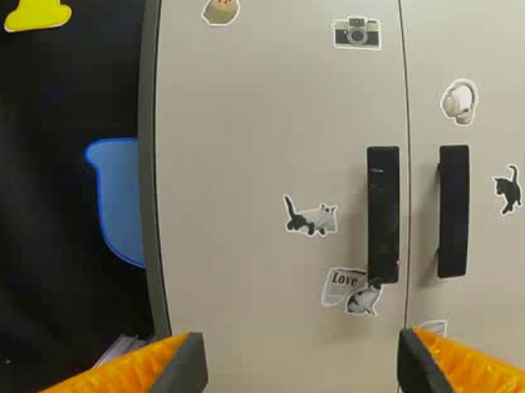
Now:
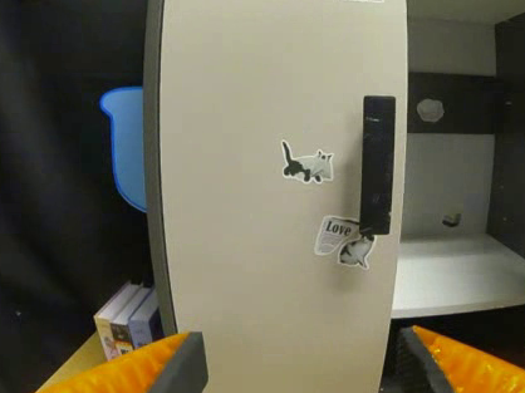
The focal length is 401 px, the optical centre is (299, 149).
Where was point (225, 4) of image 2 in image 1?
[220, 52]
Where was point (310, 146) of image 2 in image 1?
[314, 199]
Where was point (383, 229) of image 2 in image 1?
[391, 278]
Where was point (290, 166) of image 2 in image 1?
[294, 220]
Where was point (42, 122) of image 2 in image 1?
[26, 169]
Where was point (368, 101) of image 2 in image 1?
[372, 151]
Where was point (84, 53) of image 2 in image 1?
[66, 103]
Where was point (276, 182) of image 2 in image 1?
[280, 235]
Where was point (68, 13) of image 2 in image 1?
[50, 60]
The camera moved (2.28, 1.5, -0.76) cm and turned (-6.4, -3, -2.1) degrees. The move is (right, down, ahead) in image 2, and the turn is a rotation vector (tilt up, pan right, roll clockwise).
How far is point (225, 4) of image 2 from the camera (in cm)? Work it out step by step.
Same point in image 1: (220, 52)
Lens distortion: too large to triangulate
Depth by eye ≈ 39.2 cm
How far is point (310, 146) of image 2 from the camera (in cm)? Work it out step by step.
Same point in image 1: (314, 199)
Lens distortion: too large to triangulate
Depth by eye ≈ 40.5 cm
